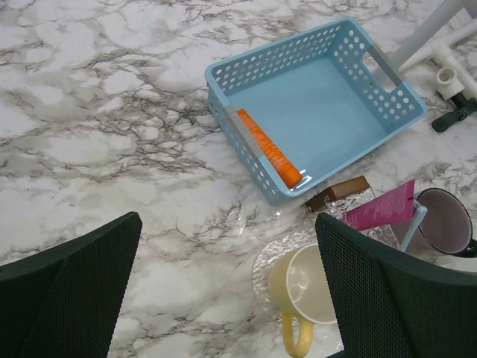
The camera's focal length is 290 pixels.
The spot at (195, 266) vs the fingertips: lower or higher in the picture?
Lower.
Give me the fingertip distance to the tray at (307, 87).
About 0.435 metres.
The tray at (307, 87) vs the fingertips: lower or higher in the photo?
Higher.
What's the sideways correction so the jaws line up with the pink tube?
Right 0.168 metres.
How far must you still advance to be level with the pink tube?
About 0.097 metres.
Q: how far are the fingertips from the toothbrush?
About 0.229 metres.
